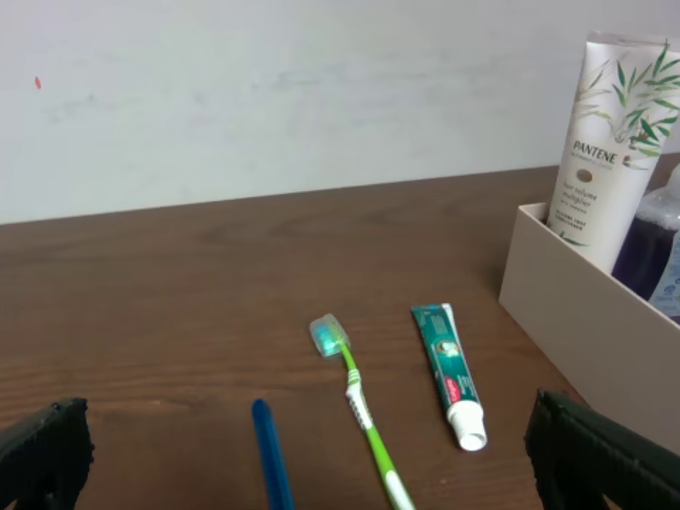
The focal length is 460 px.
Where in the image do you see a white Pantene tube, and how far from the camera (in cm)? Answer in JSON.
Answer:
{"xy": [615, 142], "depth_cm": 29.5}

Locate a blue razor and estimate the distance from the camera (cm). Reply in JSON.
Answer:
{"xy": [267, 454], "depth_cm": 27.8}

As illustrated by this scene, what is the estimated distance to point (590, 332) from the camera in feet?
1.009

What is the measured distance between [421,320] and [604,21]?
19.46 inches

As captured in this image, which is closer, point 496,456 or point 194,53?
point 496,456

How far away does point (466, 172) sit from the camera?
0.674 m

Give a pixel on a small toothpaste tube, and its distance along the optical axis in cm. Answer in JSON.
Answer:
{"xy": [449, 376], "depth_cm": 31.4}

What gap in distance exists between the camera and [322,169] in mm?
627

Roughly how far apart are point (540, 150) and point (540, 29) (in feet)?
0.537

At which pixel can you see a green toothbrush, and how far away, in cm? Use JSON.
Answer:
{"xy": [360, 404], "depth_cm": 30.9}

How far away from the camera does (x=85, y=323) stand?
39.1 cm

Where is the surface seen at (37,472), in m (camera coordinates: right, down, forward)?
(-0.051, 0.037, 0.073)

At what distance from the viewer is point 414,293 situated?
1.402 feet

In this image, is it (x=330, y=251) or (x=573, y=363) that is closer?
(x=573, y=363)

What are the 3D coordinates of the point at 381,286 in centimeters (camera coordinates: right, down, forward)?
(3.8, 3.0, 43.9)

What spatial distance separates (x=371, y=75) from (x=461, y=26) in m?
0.121

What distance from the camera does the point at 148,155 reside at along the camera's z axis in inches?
22.34

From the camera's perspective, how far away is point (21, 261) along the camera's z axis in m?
0.484

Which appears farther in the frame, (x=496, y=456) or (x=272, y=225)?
(x=272, y=225)

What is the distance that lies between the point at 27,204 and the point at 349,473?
21.38 inches

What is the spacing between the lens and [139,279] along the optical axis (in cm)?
45.2
